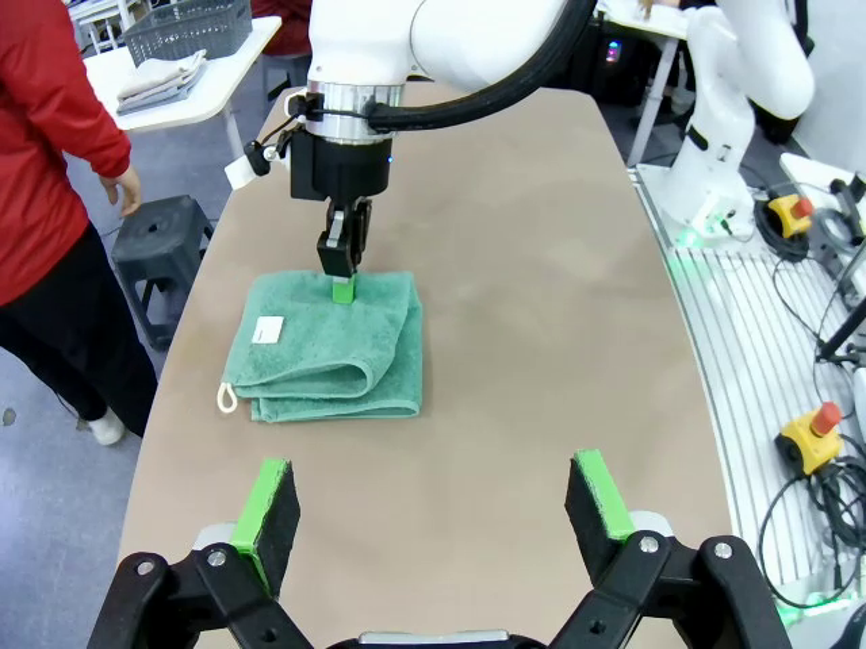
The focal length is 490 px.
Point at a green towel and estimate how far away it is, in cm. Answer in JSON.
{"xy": [344, 358], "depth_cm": 46.8}
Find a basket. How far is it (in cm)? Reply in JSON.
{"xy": [172, 33], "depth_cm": 92.1}
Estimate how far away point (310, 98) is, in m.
0.368
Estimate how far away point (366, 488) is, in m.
0.428
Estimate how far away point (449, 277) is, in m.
0.571
